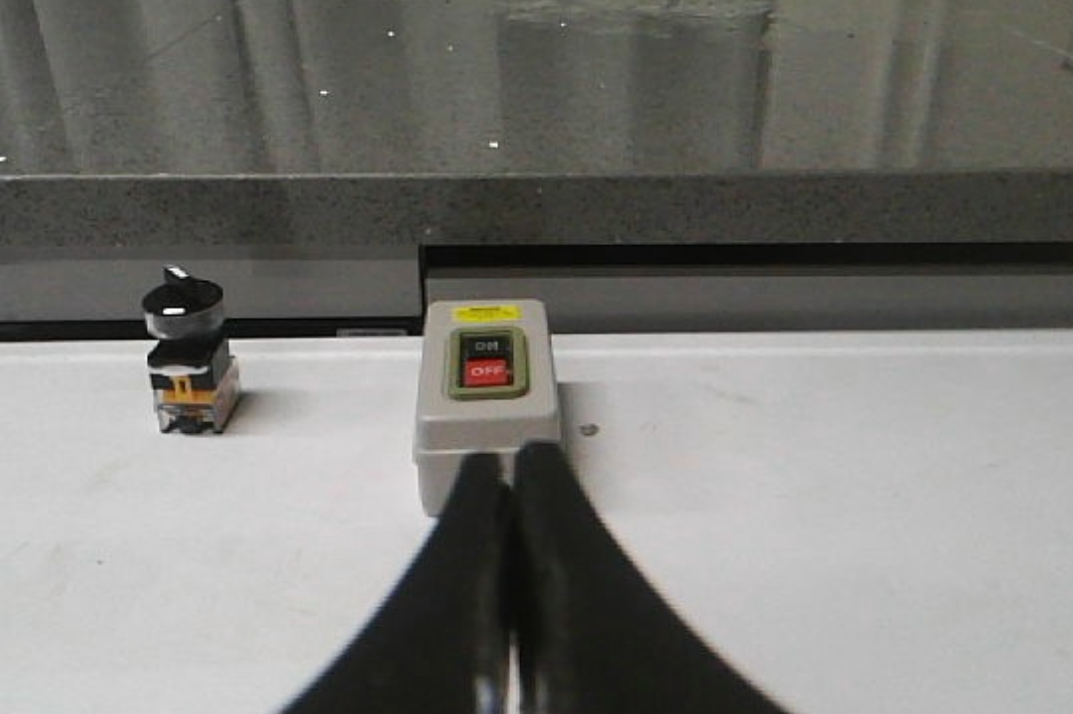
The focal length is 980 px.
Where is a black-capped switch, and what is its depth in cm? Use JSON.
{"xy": [188, 353], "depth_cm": 44.6}
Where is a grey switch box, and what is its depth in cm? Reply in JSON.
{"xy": [486, 400], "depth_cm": 40.0}
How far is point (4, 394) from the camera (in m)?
0.496
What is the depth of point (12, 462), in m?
0.443
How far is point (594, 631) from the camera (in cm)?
7.5
